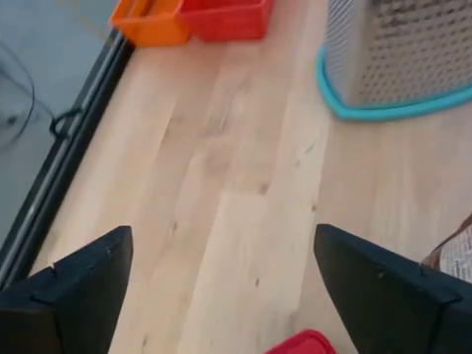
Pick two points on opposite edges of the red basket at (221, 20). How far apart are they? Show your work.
Real size ≈ 10.7 cm
Endpoints: (182, 20), (268, 20)
Apparent size = 268 - 182 = 86 px
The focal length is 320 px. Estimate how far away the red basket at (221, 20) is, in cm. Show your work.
Depth = focal length × real size / apparent size = 320 × 10.7 / 86 = 39.8 cm
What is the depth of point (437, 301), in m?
0.06
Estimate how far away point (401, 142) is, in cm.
28.8
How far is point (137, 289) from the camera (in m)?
0.32
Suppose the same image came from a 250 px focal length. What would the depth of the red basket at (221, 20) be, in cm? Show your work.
Depth = focal length × real size / apparent size = 250 × 10.7 / 86 = 31.1 cm
